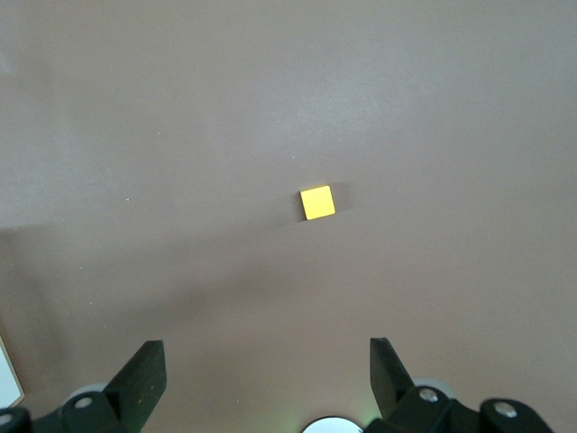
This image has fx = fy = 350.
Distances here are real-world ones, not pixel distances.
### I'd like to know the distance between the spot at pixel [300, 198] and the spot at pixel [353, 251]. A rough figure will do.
Around 14 centimetres.

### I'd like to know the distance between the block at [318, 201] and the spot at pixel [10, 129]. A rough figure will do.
Around 57 centimetres.

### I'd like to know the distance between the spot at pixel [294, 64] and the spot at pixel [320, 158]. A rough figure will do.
Around 17 centimetres.

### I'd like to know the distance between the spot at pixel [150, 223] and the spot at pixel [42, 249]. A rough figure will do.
Around 21 centimetres.

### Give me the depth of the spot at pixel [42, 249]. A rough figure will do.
Roughly 66 centimetres.

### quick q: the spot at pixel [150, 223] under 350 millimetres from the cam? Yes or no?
no

